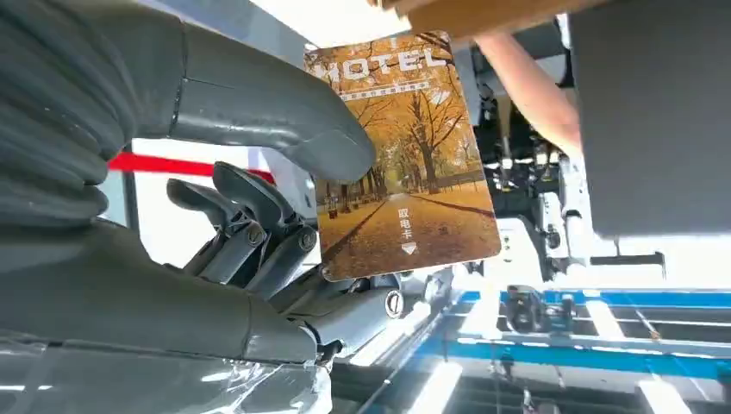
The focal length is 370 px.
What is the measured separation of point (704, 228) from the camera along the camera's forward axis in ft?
0.455

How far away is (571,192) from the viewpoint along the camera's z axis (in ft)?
5.923

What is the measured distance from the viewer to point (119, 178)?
10.703ft

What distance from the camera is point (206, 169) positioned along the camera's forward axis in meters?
1.129
